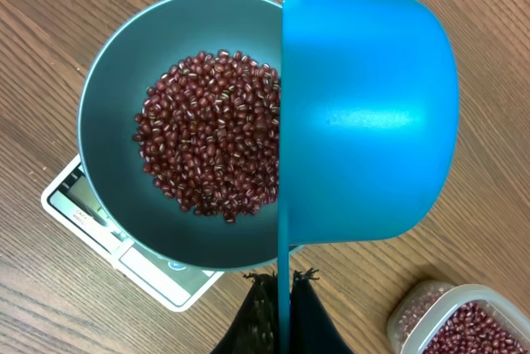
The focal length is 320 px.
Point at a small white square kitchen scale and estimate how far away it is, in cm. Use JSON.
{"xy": [82, 212], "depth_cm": 25.6}
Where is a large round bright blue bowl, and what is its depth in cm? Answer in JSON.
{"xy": [103, 117], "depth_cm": 19.2}
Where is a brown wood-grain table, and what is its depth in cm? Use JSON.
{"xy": [529, 108], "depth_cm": 34.3}
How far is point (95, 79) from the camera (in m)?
0.176
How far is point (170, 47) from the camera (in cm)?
21.3
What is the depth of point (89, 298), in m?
0.276
